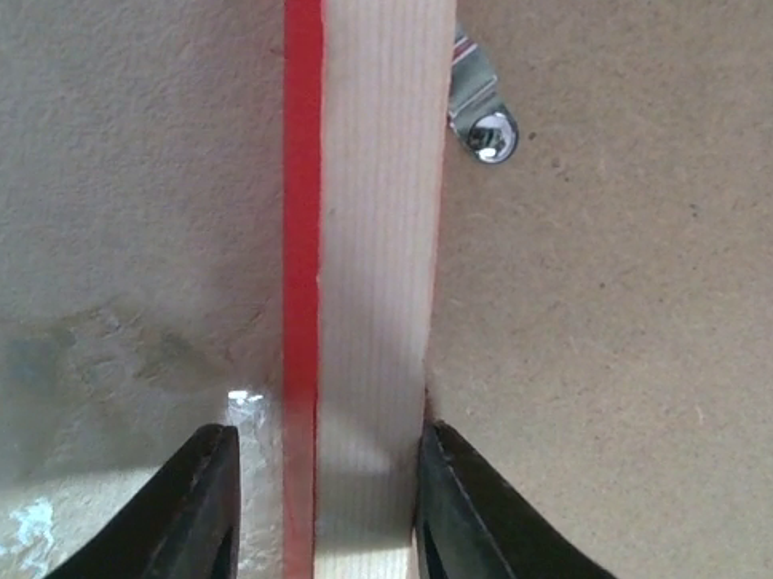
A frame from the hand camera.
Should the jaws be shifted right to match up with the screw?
Yes
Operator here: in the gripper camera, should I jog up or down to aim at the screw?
The gripper should go up.
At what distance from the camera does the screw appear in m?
It's about 0.090 metres away.
